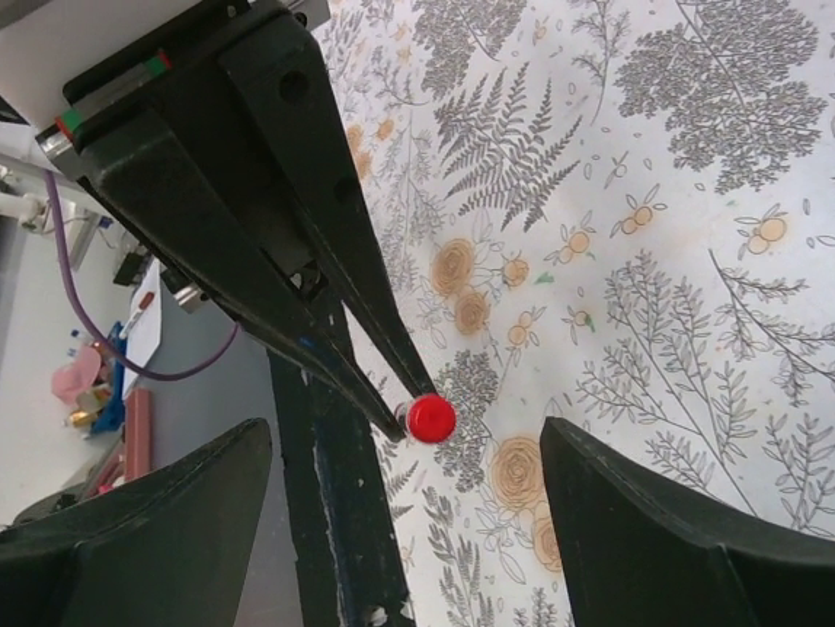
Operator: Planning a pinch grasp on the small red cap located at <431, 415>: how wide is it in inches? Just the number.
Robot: 0.4
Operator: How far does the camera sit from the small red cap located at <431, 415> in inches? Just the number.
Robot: 4.7
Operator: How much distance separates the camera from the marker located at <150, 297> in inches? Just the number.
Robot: 36.8
